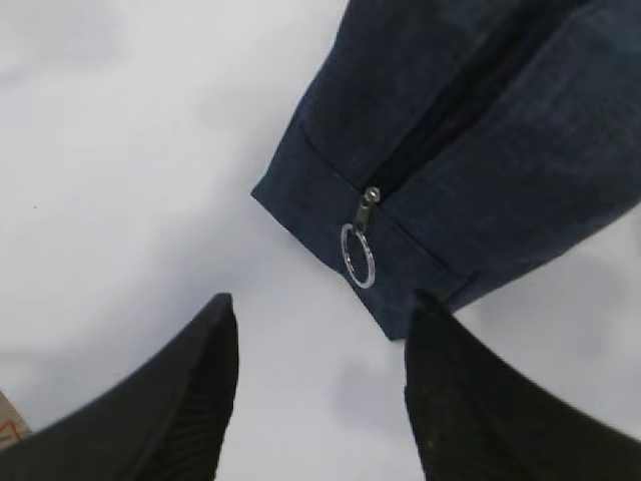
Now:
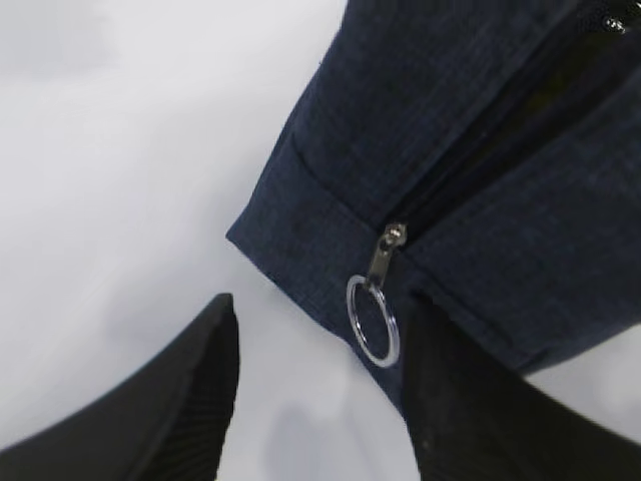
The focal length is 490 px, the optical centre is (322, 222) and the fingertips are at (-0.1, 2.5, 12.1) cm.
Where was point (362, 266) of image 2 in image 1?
[350, 216]
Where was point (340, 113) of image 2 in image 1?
[333, 111]
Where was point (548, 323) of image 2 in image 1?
[473, 254]
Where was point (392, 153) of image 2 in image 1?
[369, 139]
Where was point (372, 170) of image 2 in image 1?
[355, 149]
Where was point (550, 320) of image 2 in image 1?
[474, 252]
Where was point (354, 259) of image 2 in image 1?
[344, 211]
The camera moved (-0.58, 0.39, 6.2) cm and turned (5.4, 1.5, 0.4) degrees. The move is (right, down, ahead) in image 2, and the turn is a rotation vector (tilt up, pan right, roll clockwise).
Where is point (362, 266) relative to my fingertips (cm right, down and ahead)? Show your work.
Same point in image 1: (350, 216)
Lens distortion: small
With the camera's turn undone = (350, 216) rotated by (-5.4, -1.5, -0.4) degrees = (337, 262)
Parallax in x = 337 − 362 = -25 px
Pixels from centre = 337 − 322 = 15 px
Depth = (focal length × move right − pixels from centre × move ahead) / parallax = (490 × (-0.58) − 15 × 6.2) / (-25) = (-284.2 − 93) / (-25) = -377.2 / (-25) = 15.1 cm
Right of the camera = (x − centre x) × depth / focal length = (362 − 322) × 15.1 / 490 = 1.2 cm
Down from the camera = (y − centre y) × depth / focal length = (266 − 222) × 15.1 / 490 = 1.4 cm
Offset = (right, down, depth) − fingertips = (1.2, 1.4, 15.1) − (-0.1, 2.5, 12.1) = (1.3, -1.1, 3.0) cm
Between the fingers? no
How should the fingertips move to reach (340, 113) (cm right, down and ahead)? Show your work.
Same point in image 1: (333, 111)
Lens distortion: small
With the camera's turn undone = (333, 111) rotated by (-5.4, -1.5, -0.4) degrees = (319, 159)
Parallax in y = 159 − 113 = 46 px
Pixels from centre = 159 − 222 = -63 px
Depth = (focal length × move down − pixels from centre × move ahead) / parallax = (490 × 0.39 − (-63) × 6.2) / 46 = (191.1 − (-390.6)) / 46 = 581.7 / 46 = 12.6 cm
Right of the camera = (x − centre x) × depth / focal length = (340 − 322) × 12.6 / 490 = 0.5 cm
Down from the camera = (y − centre y) × depth / focal length = (113 − 222) × 12.6 / 490 = -2.8 cm
Offset = (right, down, depth) − fingertips = (0.5, -2.8, 12.6) − (-0.1, 2.5, 12.1) = (0.6, -5.3, 0.5) cm
Between the fingers? no
